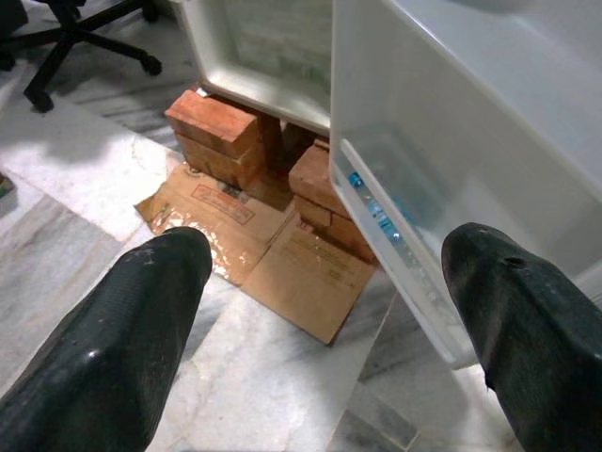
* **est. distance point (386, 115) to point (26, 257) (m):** 0.94
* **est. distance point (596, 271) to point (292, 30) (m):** 0.67
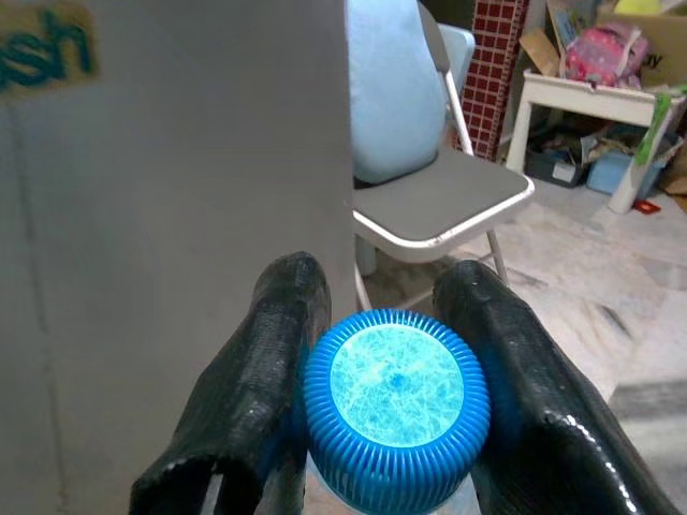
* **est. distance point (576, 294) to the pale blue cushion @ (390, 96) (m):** 0.81
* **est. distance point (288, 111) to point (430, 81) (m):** 0.64
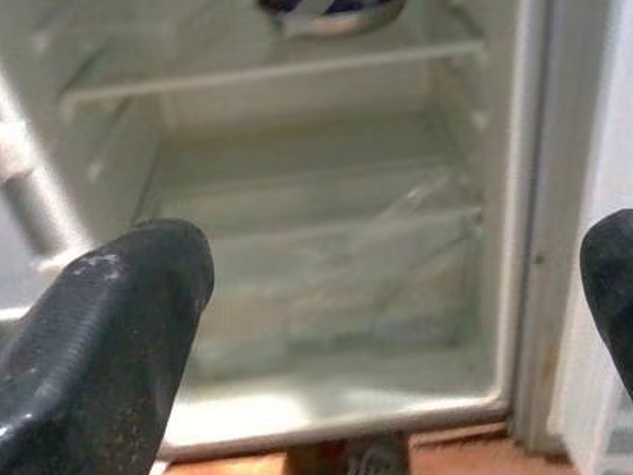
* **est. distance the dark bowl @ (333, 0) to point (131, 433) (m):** 0.58
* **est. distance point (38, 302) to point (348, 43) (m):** 0.54
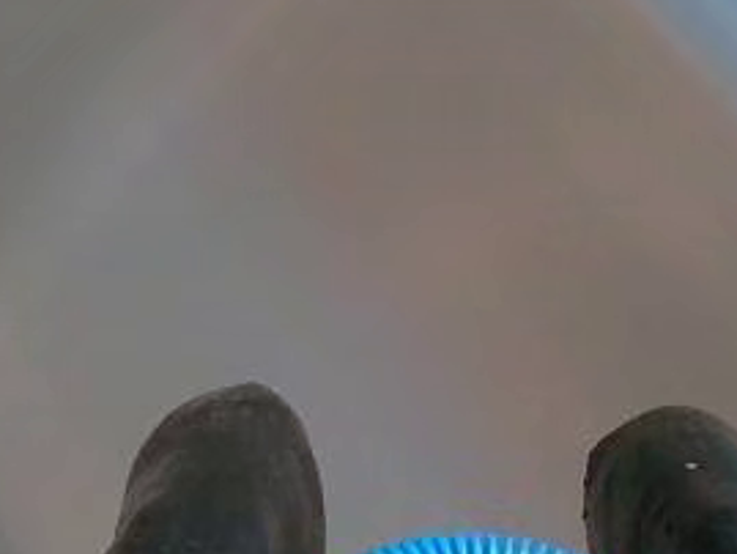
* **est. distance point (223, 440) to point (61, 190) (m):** 0.19
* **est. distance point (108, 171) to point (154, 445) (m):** 0.18
